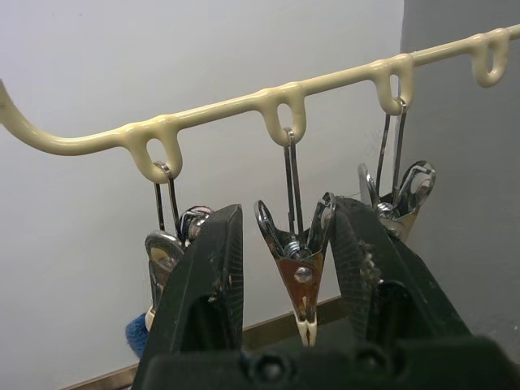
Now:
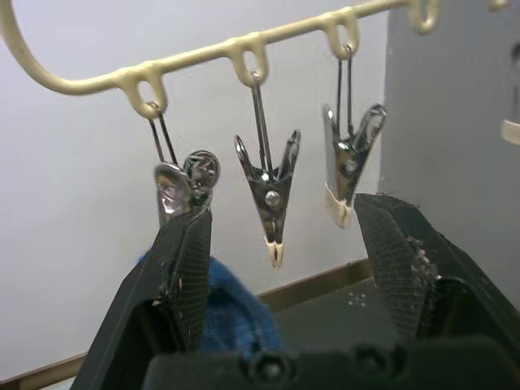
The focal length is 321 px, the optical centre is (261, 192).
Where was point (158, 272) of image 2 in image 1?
on the gripper
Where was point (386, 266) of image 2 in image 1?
on the gripper
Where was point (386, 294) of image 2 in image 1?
on the gripper
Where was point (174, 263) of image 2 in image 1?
on the gripper
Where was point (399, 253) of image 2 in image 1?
on the gripper
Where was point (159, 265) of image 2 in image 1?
on the gripper
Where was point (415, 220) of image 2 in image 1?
on the gripper
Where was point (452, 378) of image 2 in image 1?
on the gripper
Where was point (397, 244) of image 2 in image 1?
on the gripper
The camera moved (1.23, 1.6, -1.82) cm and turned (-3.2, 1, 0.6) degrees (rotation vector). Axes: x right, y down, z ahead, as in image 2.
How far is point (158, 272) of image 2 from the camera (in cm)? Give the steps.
Same point in image 1: it moves with the camera, so can't triangulate
Depth ≈ 6.9 cm
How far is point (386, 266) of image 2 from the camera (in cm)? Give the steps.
Same point in image 1: it moves with the camera, so can't triangulate
Depth ≈ 8.3 cm
